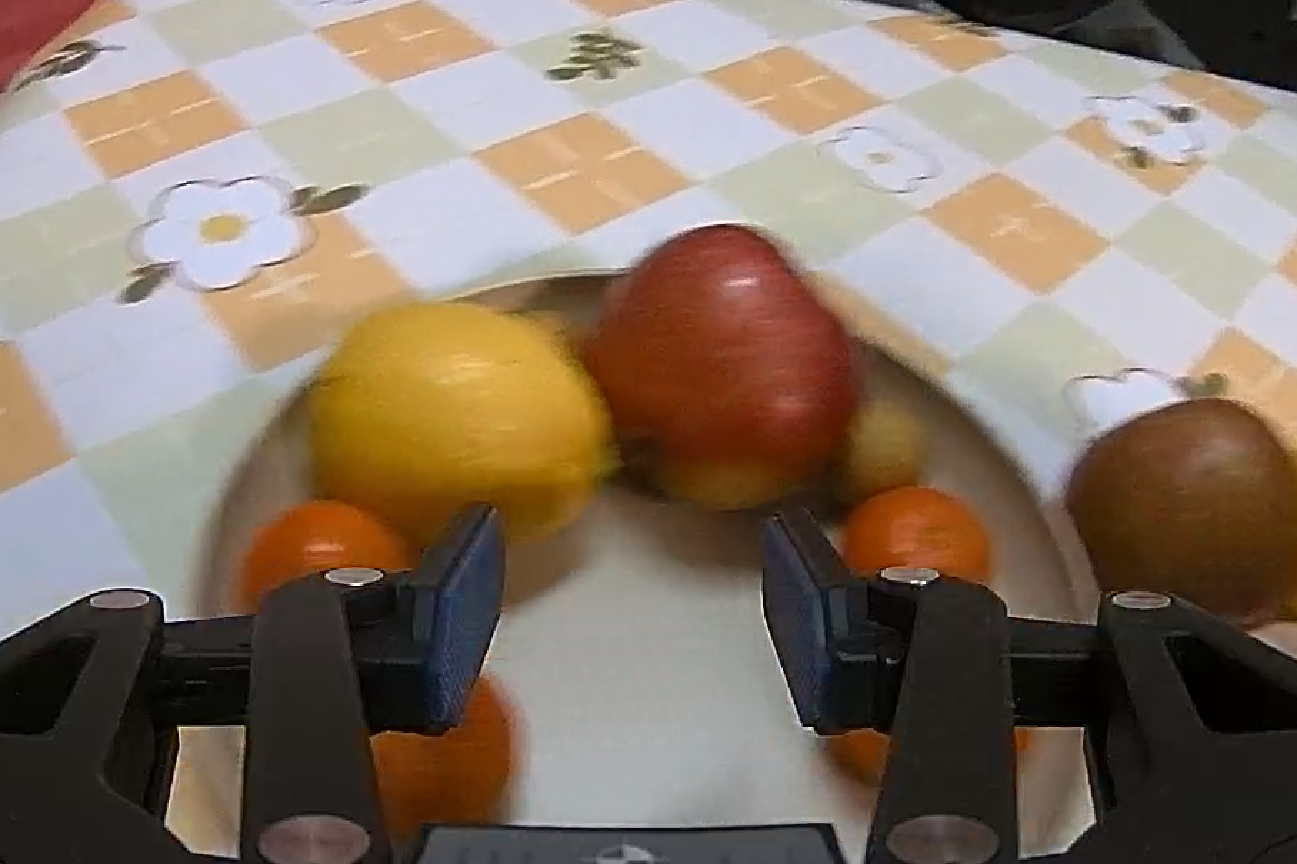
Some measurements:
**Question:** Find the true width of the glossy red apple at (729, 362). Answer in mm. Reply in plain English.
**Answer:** For the glossy red apple at (729, 362), the width is 55 millimetres.

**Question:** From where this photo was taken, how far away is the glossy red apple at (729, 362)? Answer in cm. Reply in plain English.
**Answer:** Along the camera's viewing axis, the glossy red apple at (729, 362) is 22.3 centimetres out.

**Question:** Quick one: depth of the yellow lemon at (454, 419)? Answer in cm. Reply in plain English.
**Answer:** The yellow lemon at (454, 419) appears at a camera distance of 20.5 centimetres.

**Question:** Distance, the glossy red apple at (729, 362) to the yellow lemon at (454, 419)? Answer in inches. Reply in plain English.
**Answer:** The Euclidean distance from the glossy red apple at (729, 362) to the yellow lemon at (454, 419) measures 2.3 inches.

